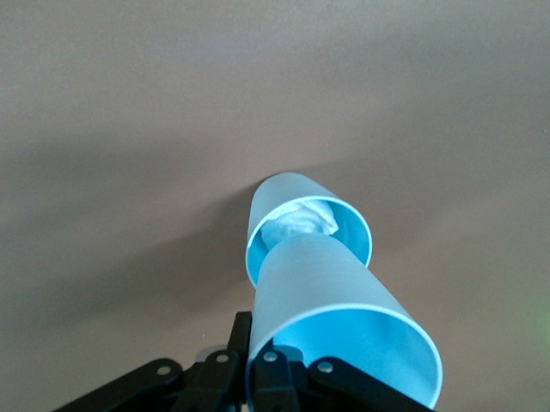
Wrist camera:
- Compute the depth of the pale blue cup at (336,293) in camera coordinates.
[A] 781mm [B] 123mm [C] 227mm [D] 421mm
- B
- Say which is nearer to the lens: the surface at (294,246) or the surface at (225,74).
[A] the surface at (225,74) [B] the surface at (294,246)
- B
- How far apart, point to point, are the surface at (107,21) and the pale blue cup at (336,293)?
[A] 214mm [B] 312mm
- A
